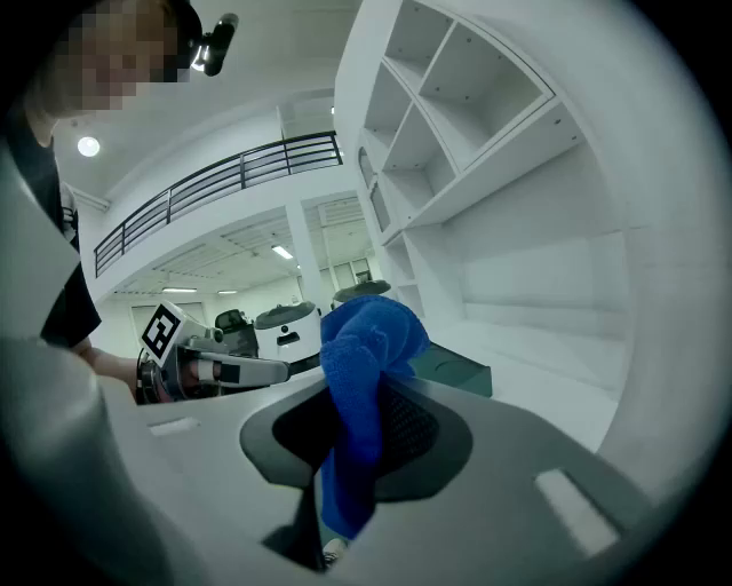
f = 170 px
**Question:** Quick check: how far is the cloth located at column 357, row 395 from the spot located at column 452, row 369?
**Answer:** 36.7 centimetres.

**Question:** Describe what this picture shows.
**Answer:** A fisheye view from a gripper shows a blue cloth held between its dark jaws, with white shelving on the right, a person holding a device on the left, and a railed balcony behind.

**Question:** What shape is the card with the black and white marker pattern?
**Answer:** The marker card is square.

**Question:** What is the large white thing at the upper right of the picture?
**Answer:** A shelving unit with open compartments

**Question:** i need the depth for the spot located at column 452, row 369
**Answer:** 34.9 centimetres.

